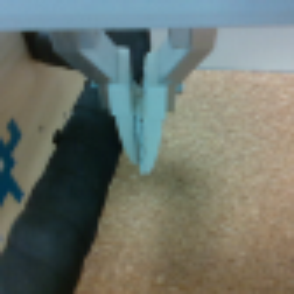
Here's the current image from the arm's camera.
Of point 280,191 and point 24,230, point 24,230 is higher.
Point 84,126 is 4.1 cm above the table.
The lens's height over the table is 28.0 cm.
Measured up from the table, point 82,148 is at 3.7 cm.
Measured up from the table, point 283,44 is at 3.7 cm.
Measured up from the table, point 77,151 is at 3.8 cm.
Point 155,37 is 4.3 cm above the table.
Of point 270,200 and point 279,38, point 270,200 is lower.
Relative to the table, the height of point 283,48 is 3.2 cm.
